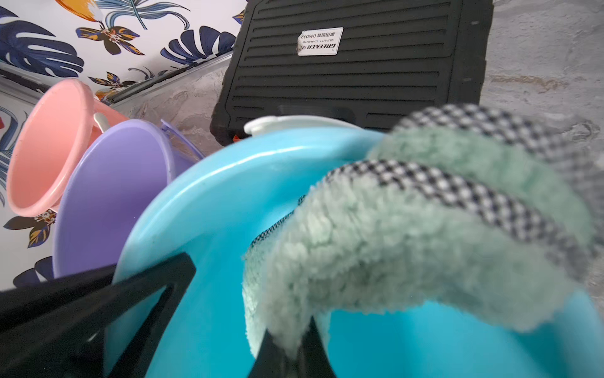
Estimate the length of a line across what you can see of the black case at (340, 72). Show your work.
Real span ≈ 35.3 cm
Edge pixels: (226, 72), (484, 72)
Apparent span = 484 - 226 = 258 px
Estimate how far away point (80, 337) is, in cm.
7.6
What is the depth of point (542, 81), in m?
0.267
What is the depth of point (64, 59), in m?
0.524
